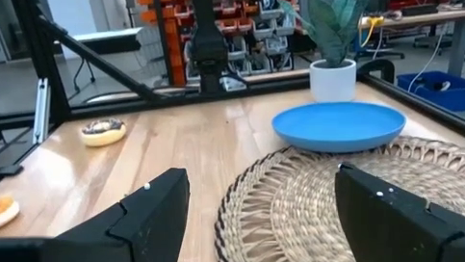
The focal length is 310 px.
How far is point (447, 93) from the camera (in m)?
2.441
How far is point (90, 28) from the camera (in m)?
4.784
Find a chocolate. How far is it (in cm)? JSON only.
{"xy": [98, 126], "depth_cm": 60.1}
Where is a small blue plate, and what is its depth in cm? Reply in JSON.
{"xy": [321, 126], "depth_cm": 52.5}
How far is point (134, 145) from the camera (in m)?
0.565
